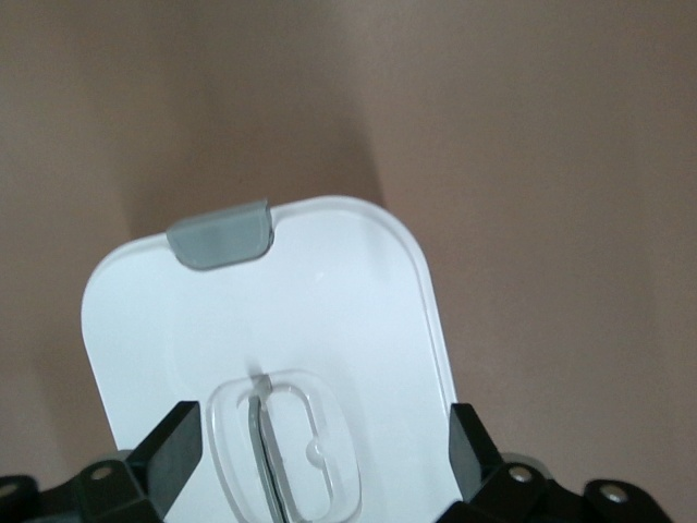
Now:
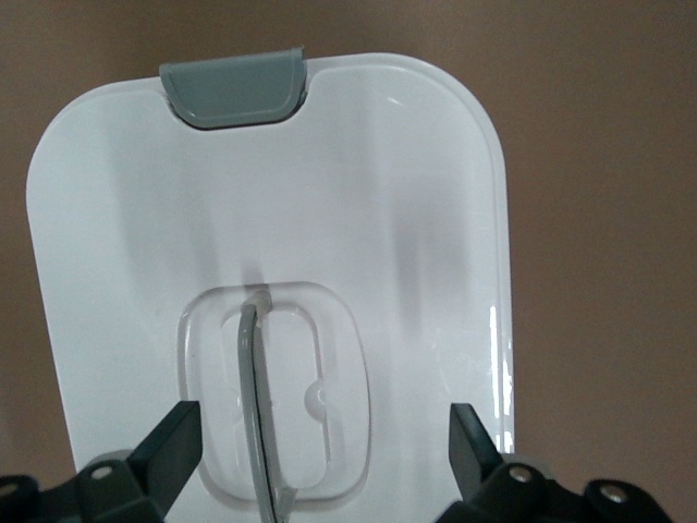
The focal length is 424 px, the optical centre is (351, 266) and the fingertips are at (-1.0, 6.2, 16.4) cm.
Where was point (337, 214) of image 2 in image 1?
[308, 319]
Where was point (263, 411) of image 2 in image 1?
[272, 462]
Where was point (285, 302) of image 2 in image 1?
[282, 384]
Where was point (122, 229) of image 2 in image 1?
[154, 345]
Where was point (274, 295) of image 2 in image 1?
[273, 380]
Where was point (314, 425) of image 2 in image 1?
[316, 471]
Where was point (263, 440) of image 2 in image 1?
[273, 482]
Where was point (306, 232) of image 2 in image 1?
[288, 334]
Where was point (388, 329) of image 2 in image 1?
[359, 396]
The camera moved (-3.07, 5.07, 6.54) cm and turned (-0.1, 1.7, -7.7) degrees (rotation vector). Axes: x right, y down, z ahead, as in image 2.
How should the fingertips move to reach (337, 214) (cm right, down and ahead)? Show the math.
Match in image 1: (308, 319)
Lens distortion: small
With the camera's turn undone = (308, 319) rotated by (0.1, -1.7, 7.7) degrees = (289, 311)
Disparity in y = 311 - 214 = 97 px
Pixels from centre = 311 - 266 = 45 px
Depth = (focal length × move down - pixels from centre × move ahead) / disparity = (424 × 5.07 - 45 × 6.54) / 97 = (2149.68 - 294.3) / 97 = 1855.38 / 97 = 19.1 cm
Right of the camera = (x - centre x) × depth / focal length = (337 - 351) × 19.1 / 424 = -0.6 cm
Down from the camera = (y - centre y) × depth / focal length = (214 - 266) × 19.1 / 424 = -2.3 cm
Offset = (right, down, depth) - fingertips = (-0.6, -2.3, 19.1) - (-1.0, 6.2, 16.4) = (0.4, -8.5, 2.7) cm
Is that point where the fingertips would close? no
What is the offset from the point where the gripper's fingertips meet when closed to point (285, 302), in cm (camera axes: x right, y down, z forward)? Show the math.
Match in image 1: (282, 384)
Lens distortion: small
With the camera's turn undone = (282, 384) rotated by (0.1, -1.7, 7.7) degrees = (254, 373)
Disparity in y = 373 - 302 = 71 px
Pixels from centre = 373 - 266 = 107 px
Depth = (focal length × move down - pixels from centre × move ahead) / disparity = (424 × 5.07 - 107 × 6.54) / 71 = (2149.68 - 699.78) / 71 = 1449.9 / 71 = 20.4 cm
Right of the camera = (x - centre x) × depth / focal length = (285 - 351) × 20.4 / 424 = -3.2 cm
Down from the camera = (y - centre y) × depth / focal length = (302 - 266) × 20.4 / 424 = 1.7 cm
Offset = (right, down, depth) - fingertips = (-3.2, 1.7, 20.4) - (-1.0, 6.2, 16.4) = (-2.2, -4.5, 4.0) cm
Is that point where the fingertips would close? no
